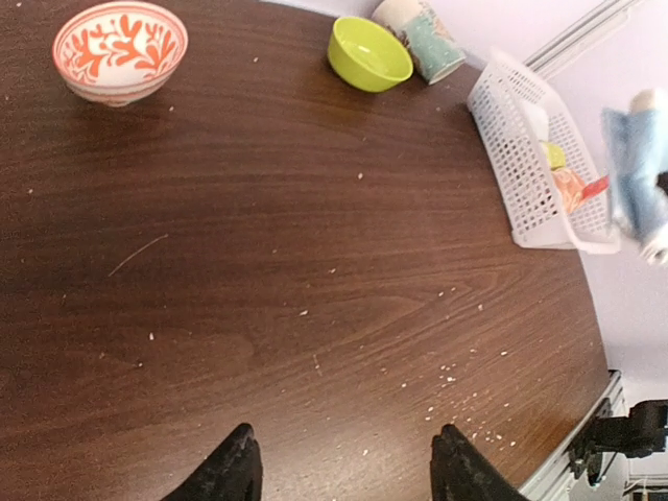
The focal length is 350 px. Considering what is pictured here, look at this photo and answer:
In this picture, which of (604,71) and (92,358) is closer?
(92,358)

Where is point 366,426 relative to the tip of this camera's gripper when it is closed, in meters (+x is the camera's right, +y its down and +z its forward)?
(0.019, 0.089, 0.185)

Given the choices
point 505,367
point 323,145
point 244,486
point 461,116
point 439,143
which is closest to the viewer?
point 244,486

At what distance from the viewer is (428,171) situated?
42.0cm

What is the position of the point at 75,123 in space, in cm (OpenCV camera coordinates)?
(-22.8, -11.7, 22.4)

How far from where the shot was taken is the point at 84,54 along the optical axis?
21.3 centimetres

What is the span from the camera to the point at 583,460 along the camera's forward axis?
415mm

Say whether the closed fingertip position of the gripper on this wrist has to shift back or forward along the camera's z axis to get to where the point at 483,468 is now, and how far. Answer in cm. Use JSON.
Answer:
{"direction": "back", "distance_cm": 2.7}

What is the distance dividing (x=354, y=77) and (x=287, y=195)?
0.178m

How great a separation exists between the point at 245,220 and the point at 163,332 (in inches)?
4.41

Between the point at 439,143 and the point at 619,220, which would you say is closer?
the point at 619,220

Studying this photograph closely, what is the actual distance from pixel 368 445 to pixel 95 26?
1.449 feet

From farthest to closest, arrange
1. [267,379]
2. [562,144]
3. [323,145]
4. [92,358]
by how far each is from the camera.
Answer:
[562,144] → [323,145] → [267,379] → [92,358]

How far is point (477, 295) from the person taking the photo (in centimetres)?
39.6

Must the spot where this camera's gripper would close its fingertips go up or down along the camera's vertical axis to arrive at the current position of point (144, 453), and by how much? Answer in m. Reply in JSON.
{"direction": "down", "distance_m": 0.078}

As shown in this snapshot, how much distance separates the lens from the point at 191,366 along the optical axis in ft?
0.741

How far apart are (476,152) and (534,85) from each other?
230 millimetres

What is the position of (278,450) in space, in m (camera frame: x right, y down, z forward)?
(-0.049, 0.143, 0.236)

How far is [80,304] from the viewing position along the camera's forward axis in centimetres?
19.8

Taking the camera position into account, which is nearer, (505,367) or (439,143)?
(505,367)

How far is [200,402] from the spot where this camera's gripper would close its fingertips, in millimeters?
170

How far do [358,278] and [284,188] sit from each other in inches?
4.16

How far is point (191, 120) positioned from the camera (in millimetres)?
282

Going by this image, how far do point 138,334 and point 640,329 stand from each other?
2.708ft

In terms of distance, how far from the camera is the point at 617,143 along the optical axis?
8.53 inches

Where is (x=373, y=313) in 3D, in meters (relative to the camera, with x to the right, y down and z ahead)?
(0.027, 0.048, 0.316)

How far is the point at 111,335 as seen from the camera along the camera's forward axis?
20.3 centimetres
